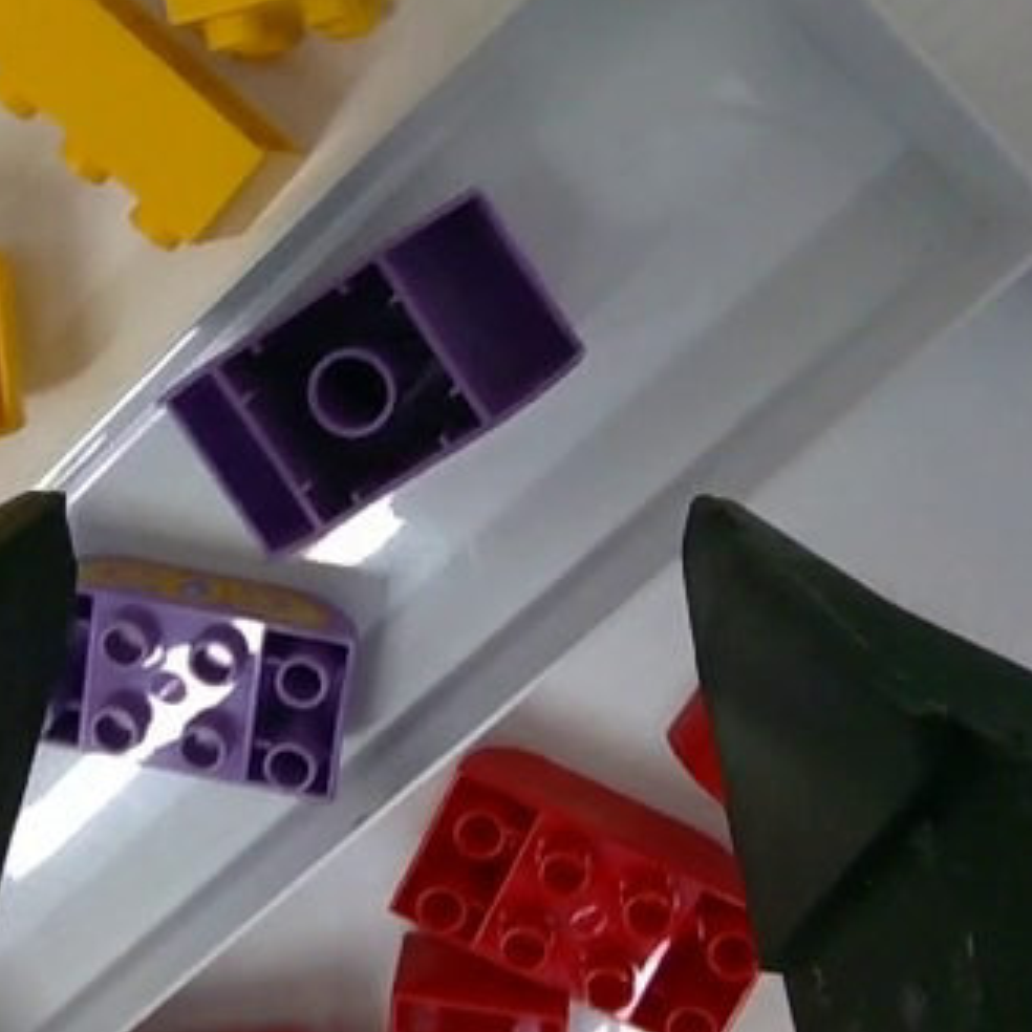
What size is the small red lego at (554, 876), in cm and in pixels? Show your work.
True size: about 6.2 cm
Edges: (436, 822), (756, 970)
Size in pixels = sqrt((756 - 436)^2 + (970 - 822)^2) = 353 px
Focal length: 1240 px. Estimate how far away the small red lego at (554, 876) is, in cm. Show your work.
Distance = focal length * true size / size in pixels = 1240 * 6.2 / 353 = 21.8 cm
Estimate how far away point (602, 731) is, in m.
0.23
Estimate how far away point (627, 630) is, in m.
0.23
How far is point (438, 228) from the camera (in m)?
0.19
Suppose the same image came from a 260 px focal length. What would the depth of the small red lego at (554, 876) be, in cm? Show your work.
Distance = focal length * true size / size in pixels = 260 * 6.2 / 353 = 4.6 cm
